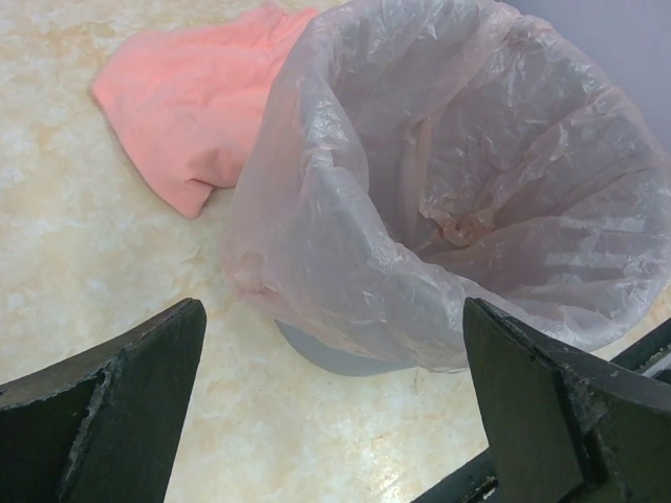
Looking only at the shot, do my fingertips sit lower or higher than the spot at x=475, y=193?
Lower.
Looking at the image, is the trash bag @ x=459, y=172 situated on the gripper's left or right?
Right.
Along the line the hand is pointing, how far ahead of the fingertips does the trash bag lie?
Approx. 25.1 cm.
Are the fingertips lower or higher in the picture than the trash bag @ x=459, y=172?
Lower.
